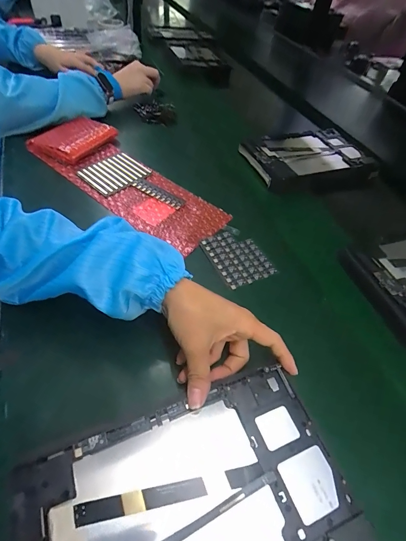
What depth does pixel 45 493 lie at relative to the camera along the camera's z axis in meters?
0.224

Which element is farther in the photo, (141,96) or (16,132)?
(141,96)

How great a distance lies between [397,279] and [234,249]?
0.212 meters

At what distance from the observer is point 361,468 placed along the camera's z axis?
32.9 cm

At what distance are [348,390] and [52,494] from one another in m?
0.316

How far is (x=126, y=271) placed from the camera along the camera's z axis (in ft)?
0.898

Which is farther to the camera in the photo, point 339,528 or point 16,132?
point 16,132

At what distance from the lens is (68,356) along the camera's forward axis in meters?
0.318

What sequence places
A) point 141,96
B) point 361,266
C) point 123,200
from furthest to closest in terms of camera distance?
point 141,96 → point 123,200 → point 361,266

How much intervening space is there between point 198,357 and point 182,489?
98 millimetres

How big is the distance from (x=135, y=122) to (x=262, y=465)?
30.93 inches

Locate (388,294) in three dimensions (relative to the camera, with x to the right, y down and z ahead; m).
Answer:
(0.232, 0.030, 0.382)

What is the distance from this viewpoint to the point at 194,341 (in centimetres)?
26.6

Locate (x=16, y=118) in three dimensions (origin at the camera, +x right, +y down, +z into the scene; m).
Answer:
(-0.345, -0.279, 0.564)

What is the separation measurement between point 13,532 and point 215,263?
312mm

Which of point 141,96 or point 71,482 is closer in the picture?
point 71,482

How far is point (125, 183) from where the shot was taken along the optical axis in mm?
510

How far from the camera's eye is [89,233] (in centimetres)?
31.1

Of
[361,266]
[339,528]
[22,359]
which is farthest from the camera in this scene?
[361,266]

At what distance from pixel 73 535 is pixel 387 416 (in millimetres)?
321

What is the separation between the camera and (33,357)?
0.316m

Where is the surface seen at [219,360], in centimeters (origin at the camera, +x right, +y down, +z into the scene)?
(1.8, 9.5, 32.2)

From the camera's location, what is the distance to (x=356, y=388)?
0.360 m
